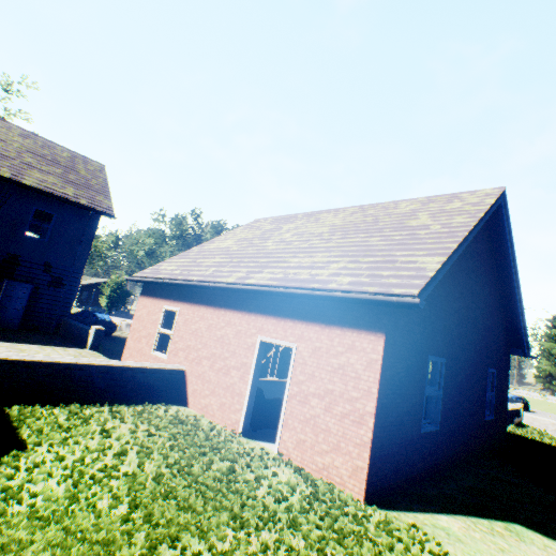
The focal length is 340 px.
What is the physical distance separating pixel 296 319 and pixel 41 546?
16.9 feet

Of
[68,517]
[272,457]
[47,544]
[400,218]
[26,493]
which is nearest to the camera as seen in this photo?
[47,544]

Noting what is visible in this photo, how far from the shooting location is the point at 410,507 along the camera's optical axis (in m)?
5.95

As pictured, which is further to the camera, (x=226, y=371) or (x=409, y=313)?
(x=226, y=371)

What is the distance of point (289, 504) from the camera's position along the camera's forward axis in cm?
510

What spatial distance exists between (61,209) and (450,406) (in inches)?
787

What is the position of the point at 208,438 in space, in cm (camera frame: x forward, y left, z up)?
(704, 135, -315)

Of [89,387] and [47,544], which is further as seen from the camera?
[89,387]

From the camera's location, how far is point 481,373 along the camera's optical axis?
1038cm

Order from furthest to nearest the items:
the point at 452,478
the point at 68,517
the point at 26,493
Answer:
the point at 452,478
the point at 26,493
the point at 68,517

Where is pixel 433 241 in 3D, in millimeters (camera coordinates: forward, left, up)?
(7525, -3511, 828)

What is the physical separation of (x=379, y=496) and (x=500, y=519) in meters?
2.07

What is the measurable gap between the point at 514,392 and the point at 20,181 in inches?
3598

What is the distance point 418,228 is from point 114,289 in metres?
45.2

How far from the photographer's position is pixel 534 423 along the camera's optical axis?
25418 millimetres

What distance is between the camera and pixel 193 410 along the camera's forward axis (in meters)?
9.27

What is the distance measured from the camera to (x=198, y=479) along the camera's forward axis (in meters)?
5.38

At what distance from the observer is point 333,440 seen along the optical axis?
631 cm

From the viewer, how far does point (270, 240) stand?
12.4 m

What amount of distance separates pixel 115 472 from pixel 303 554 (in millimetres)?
2866

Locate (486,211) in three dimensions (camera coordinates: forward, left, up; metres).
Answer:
(8.47, -5.37, 1.71)

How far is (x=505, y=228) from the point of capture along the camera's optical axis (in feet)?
33.7

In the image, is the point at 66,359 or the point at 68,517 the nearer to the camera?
the point at 68,517
